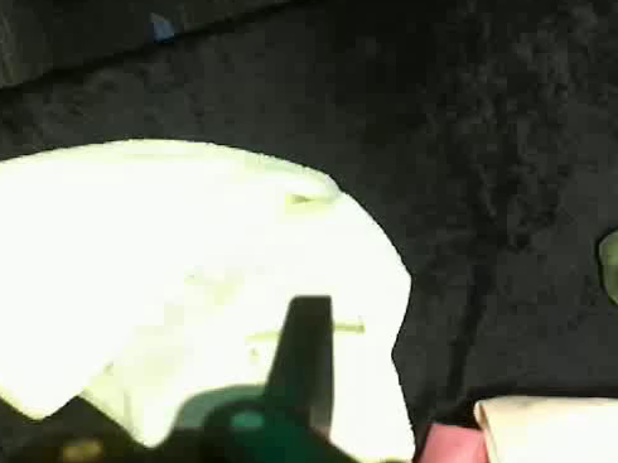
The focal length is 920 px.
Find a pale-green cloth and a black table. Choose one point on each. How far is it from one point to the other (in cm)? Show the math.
Pale-green cloth: pixel (105, 270), depth: about 47.6 cm
Black table: pixel (508, 44), depth: about 54.5 cm
Gap in the image plane: about 25.0 cm
Depth gap = 54.5 - 47.6 = 6.9 cm
Distance = sqrt(gap in the image plane^2 + depth gap^2) = sqrt(25.0^2 + 6.9^2) = 25.9 cm
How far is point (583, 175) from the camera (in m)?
0.568
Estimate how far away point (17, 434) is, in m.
0.489
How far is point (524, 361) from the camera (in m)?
0.569
